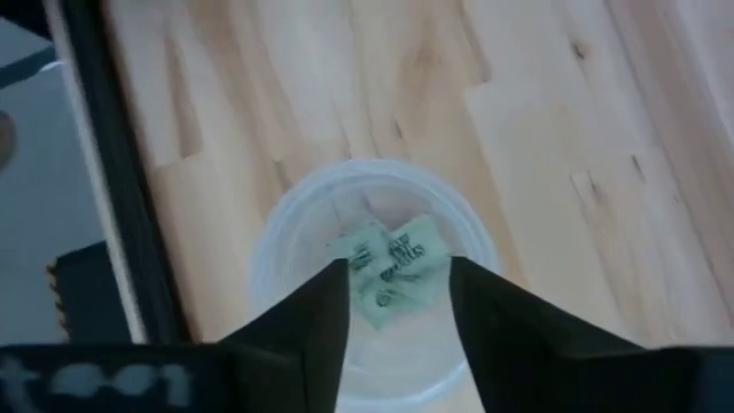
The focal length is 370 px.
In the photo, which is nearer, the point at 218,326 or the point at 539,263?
the point at 539,263

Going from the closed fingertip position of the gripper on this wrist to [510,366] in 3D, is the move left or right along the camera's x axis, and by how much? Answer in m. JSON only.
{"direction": "right", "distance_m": 0.017}

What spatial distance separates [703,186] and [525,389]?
0.23 meters

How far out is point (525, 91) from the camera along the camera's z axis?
22.8 cm

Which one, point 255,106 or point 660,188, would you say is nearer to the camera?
point 660,188

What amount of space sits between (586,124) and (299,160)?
0.18 m

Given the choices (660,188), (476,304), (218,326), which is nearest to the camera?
(476,304)

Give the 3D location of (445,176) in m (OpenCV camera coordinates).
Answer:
(0.048, -0.022, 0.234)

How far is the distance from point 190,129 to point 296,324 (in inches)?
9.43

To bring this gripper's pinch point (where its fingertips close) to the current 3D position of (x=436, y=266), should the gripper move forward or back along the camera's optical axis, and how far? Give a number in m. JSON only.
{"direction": "forward", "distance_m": 0.115}

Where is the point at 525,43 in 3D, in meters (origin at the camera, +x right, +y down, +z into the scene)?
(0.097, -0.105, 0.229)

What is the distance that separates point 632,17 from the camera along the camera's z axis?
0.22 m

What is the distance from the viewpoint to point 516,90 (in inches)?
9.02

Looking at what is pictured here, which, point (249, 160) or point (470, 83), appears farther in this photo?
point (249, 160)

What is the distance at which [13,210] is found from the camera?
1.00 meters

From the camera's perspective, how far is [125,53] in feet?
0.89

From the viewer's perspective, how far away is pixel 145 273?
0.25m

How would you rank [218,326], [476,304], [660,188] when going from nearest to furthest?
[476,304] → [660,188] → [218,326]

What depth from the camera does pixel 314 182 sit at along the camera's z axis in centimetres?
16.0

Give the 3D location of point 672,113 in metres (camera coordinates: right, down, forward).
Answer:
(0.178, -0.058, 0.215)

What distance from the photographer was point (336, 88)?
0.25 metres

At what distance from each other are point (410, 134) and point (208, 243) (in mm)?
156

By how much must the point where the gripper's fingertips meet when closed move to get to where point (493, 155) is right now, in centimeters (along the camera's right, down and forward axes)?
(6.7, -5.4, 12.0)

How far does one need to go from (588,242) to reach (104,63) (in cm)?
35.1

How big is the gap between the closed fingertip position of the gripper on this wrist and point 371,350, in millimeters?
143

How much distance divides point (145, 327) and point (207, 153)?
0.12 metres

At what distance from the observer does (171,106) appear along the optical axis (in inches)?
10.43
